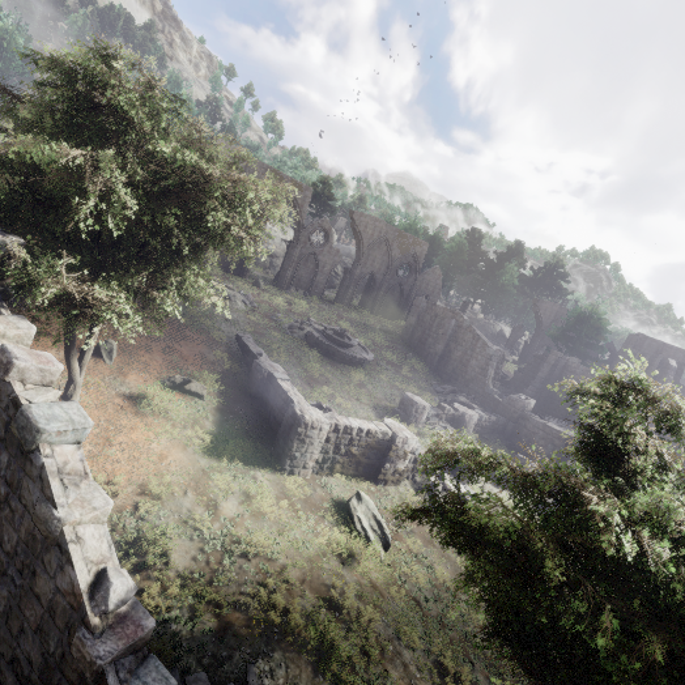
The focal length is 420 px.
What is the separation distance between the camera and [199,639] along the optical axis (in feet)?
30.5

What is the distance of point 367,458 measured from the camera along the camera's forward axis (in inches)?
708

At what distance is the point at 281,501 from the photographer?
47.2ft

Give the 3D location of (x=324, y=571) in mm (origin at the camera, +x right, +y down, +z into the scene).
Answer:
(-543, 6970, 12645)

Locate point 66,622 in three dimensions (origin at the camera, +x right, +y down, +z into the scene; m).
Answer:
(-3.96, 4.01, 5.94)

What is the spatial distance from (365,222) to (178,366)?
29.4 metres

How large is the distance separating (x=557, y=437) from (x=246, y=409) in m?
21.1

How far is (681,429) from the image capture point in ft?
20.7

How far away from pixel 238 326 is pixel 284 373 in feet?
25.8

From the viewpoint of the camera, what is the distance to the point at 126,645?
5.79 meters

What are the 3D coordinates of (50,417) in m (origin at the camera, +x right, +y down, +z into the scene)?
(-4.68, 1.20, 6.68)

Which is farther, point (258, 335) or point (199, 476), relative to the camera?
point (258, 335)

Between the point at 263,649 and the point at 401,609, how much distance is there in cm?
498

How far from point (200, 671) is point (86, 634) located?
4.27 meters

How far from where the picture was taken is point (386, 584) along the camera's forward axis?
1344cm

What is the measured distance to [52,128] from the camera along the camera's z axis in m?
10.0

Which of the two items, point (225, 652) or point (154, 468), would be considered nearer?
point (225, 652)

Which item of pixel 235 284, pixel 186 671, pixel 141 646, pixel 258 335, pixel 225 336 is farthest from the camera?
pixel 235 284

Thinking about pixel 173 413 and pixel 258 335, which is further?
pixel 258 335

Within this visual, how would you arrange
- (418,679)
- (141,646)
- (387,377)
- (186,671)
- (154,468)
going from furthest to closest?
(387,377), (154,468), (418,679), (186,671), (141,646)

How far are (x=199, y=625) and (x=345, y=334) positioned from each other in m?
23.2

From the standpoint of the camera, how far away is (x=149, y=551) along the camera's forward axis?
10453 mm

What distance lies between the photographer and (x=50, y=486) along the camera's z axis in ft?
20.5
